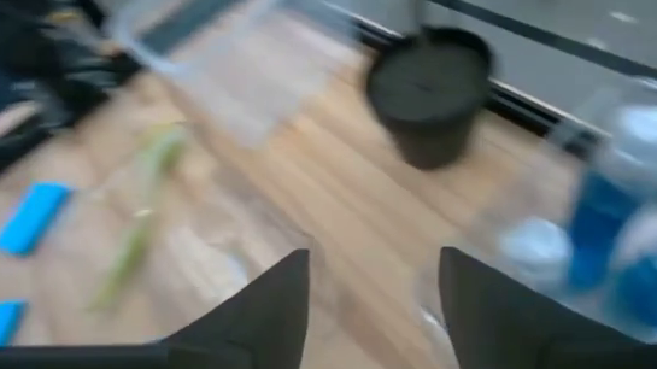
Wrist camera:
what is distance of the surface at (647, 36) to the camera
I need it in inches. The camera is 55.9 in from the surface at (647, 36).
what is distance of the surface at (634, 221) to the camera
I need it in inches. The camera is 8.6 in from the surface at (634, 221).
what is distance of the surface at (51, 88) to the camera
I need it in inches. The camera is 24.9 in from the surface at (51, 88).
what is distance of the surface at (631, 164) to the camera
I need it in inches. The camera is 7.5 in from the surface at (631, 164).
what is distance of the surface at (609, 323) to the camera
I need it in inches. The camera is 11.2 in from the surface at (609, 323).
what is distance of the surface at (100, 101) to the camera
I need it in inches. The camera is 26.1 in from the surface at (100, 101).
